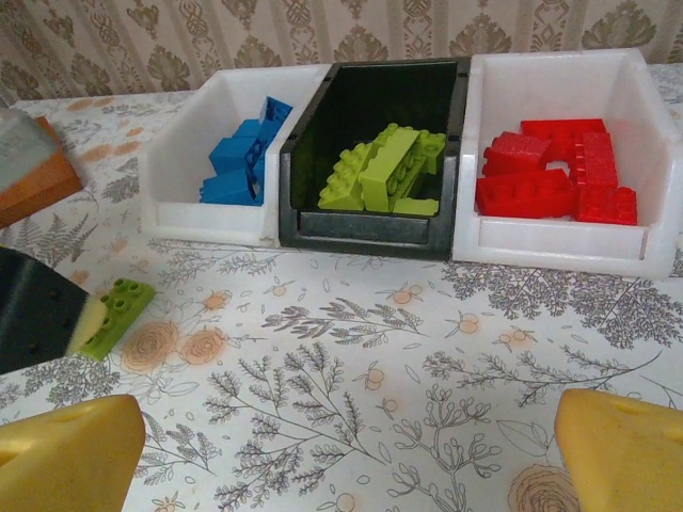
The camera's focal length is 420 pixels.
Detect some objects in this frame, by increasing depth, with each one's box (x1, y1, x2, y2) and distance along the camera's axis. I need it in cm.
red toy brick: [574, 186, 638, 225]; 25.7 cm
green toy brick: [393, 197, 439, 217]; 29.4 cm
green toy brick: [360, 128, 419, 212]; 29.4 cm
red toy brick: [570, 132, 618, 188]; 29.7 cm
red toy brick: [476, 169, 576, 219]; 30.2 cm
green toy brick: [318, 143, 371, 211]; 30.5 cm
white plastic bin: [452, 49, 683, 278]; 31.4 cm
red toy brick: [482, 132, 551, 176]; 31.7 cm
red toy brick: [521, 118, 607, 162]; 34.1 cm
blue toy brick: [201, 169, 255, 206]; 34.6 cm
white plastic bin: [140, 65, 330, 246]; 34.8 cm
green toy brick: [418, 130, 446, 175]; 35.9 cm
blue toy brick: [209, 138, 256, 175]; 38.3 cm
black plastic bin: [280, 59, 470, 260]; 38.7 cm
blue toy brick: [259, 96, 292, 126]; 39.3 cm
blue toy brick: [233, 119, 261, 139]; 41.2 cm
orange box: [0, 117, 82, 228]; 44.0 cm

